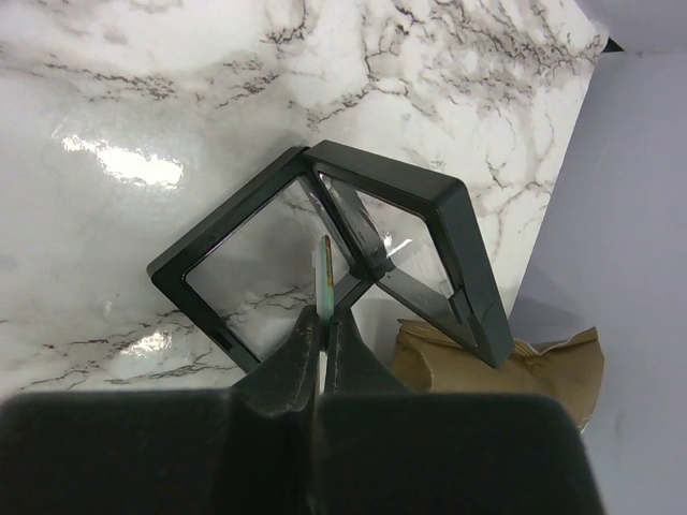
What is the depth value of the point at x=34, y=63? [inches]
4.1
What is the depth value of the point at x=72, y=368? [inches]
5.1
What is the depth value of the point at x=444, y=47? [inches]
7.4
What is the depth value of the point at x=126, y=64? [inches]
4.6
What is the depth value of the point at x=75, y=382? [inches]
5.2
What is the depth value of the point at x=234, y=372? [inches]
6.6
